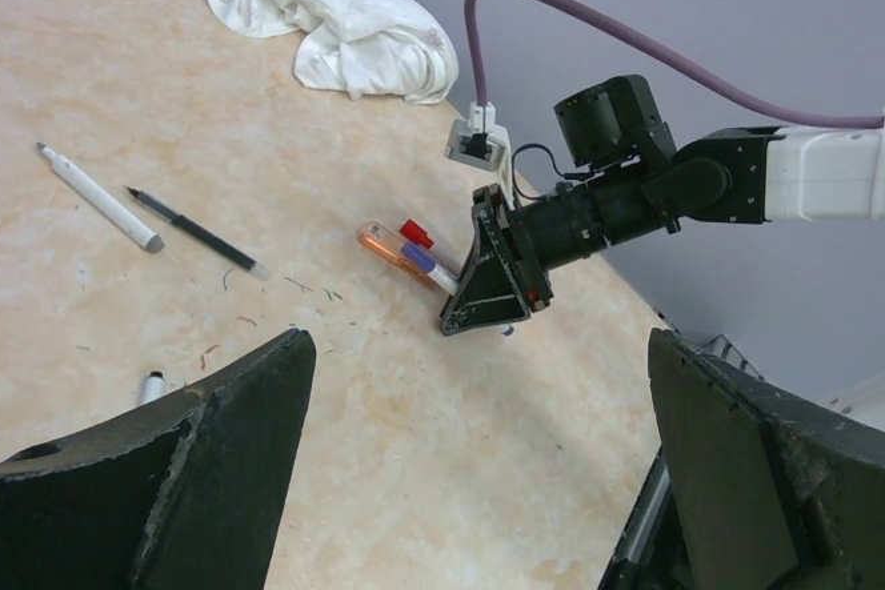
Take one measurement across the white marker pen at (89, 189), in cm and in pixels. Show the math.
Actual size ≈ 11.2 cm
Endpoints: (37, 145), (160, 250)
Size in pixels = √((160 - 37)² + (250 - 145)²) = 162 px
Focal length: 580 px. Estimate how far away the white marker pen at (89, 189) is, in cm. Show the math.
Depth = focal length · actual size / size in pixels = 580 · 11.2 / 162 = 40.1 cm
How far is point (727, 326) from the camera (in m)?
0.77
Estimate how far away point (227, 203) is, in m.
0.47
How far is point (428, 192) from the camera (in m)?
0.62
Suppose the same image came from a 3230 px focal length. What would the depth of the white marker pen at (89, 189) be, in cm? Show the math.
Depth = focal length · actual size / size in pixels = 3230 · 11.2 / 162 = 223.3 cm
